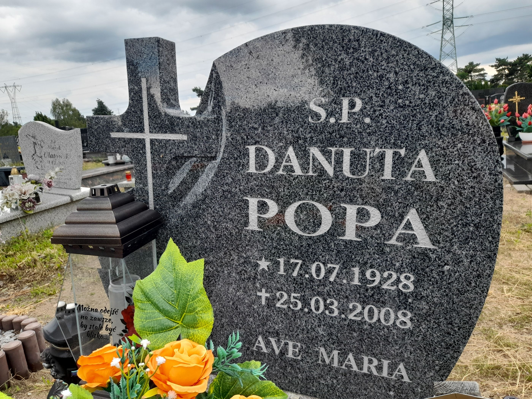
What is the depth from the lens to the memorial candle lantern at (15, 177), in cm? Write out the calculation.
Edges: (14, 166), (14, 184)
True span across the view ≈ 17.9 cm
Span in the image = 184 − 166 = 18 px
Focal length ≈ 380 px
Depth = focal length × true span ÷ span in the image = 380 × 17.9 ÷ 18 = 377.9 cm
